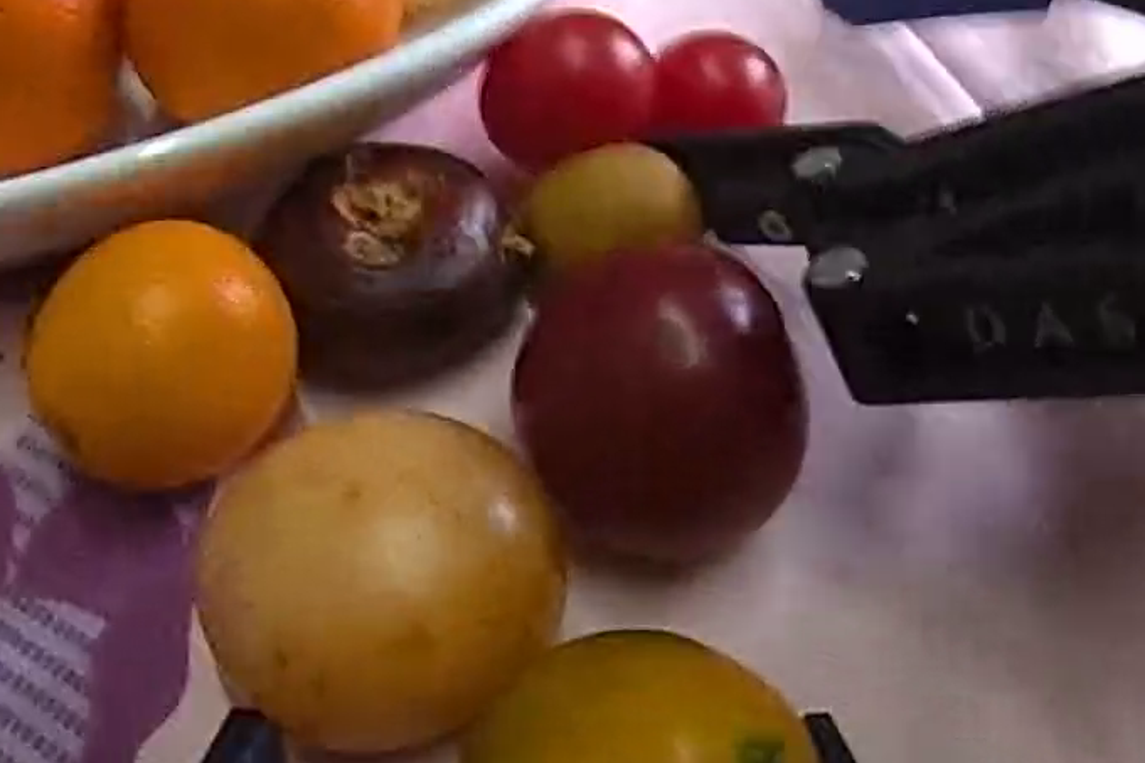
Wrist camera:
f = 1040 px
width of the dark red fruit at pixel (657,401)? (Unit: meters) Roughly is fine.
0.04 meters.

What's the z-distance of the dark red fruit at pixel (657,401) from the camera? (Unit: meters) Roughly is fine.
0.12 meters.

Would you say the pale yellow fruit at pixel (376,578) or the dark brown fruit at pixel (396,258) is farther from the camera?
The dark brown fruit.

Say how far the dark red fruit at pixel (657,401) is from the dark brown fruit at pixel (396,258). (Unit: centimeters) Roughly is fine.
5 centimeters.

